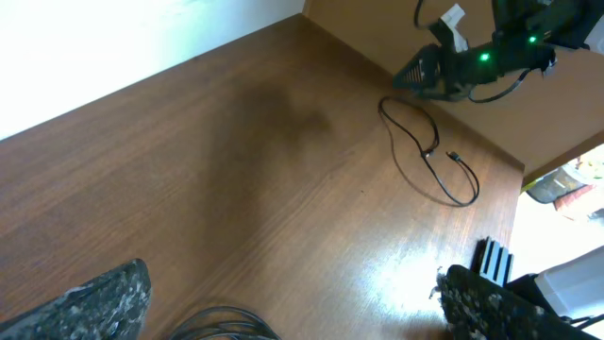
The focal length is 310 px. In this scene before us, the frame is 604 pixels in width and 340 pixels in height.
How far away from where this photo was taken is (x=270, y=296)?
45.0 centimetres

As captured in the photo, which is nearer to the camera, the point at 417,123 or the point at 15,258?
the point at 15,258

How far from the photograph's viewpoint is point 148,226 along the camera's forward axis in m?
0.457

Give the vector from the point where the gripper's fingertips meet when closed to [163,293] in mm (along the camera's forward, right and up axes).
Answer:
(317, -187, -132)

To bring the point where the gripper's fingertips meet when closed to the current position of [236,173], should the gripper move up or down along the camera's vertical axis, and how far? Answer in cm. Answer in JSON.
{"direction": "up", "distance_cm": 2.9}

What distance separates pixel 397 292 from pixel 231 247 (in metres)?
0.285

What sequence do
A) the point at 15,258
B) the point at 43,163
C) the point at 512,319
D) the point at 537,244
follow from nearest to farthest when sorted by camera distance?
the point at 512,319 → the point at 15,258 → the point at 43,163 → the point at 537,244

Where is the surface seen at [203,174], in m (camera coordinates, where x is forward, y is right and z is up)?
(0.535, -0.173, -0.006)

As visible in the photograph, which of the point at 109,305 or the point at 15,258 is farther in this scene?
the point at 15,258

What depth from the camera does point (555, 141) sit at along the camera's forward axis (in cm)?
76.8

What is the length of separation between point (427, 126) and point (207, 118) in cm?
55.9

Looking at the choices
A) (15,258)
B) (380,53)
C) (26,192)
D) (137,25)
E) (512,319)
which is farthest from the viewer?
(380,53)

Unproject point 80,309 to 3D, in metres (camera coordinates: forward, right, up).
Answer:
(0.068, -0.050, -0.031)

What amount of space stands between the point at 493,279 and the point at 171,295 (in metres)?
0.553

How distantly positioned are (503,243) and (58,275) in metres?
0.787

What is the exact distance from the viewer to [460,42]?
0.498 metres

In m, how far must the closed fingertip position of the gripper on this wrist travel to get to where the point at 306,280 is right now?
0.408

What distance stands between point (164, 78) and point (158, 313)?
1.514ft

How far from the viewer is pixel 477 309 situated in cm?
8.0

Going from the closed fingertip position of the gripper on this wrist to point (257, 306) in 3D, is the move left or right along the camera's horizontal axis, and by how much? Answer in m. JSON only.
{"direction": "left", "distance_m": 0.064}

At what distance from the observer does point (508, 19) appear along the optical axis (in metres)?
0.430

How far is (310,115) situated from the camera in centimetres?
70.4

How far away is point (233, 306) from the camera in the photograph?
428 mm

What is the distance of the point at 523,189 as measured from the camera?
2.721 ft

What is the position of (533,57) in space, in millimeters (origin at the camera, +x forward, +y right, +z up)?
(418, 319, 156)

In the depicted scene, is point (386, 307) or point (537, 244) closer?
point (386, 307)

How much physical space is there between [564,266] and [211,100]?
64.0 centimetres
